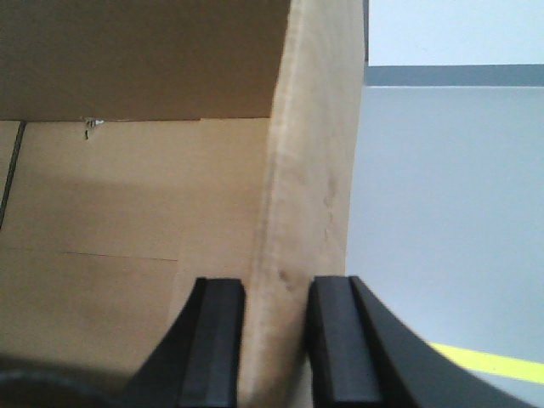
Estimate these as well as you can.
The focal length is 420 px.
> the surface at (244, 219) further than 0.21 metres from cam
Yes.
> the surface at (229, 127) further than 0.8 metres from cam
No.
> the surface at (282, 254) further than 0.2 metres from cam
No.
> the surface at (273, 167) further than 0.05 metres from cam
Yes.
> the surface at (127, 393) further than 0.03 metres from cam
Yes.
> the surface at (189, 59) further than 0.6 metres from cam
No.
